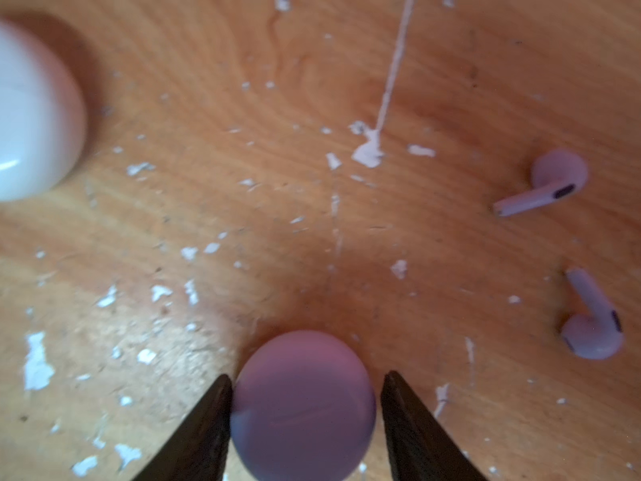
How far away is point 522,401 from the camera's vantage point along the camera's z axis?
11.9cm

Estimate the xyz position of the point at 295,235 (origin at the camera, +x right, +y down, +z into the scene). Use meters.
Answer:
(-0.010, -0.002, 0.101)

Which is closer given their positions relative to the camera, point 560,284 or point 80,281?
point 80,281

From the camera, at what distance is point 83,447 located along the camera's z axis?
97mm

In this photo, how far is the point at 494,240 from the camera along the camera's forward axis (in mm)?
112

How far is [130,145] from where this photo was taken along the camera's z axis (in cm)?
9.2

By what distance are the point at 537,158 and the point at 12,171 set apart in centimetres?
18.0

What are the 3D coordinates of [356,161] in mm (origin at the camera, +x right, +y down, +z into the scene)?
(13, -28, 102)

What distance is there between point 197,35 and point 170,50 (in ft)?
0.036

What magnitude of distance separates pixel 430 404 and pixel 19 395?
0.505 feet

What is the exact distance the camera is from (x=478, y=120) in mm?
107

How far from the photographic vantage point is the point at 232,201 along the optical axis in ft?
0.320

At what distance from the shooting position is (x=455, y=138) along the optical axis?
0.349ft

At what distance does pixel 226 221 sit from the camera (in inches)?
3.85

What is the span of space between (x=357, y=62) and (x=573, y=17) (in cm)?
8.9
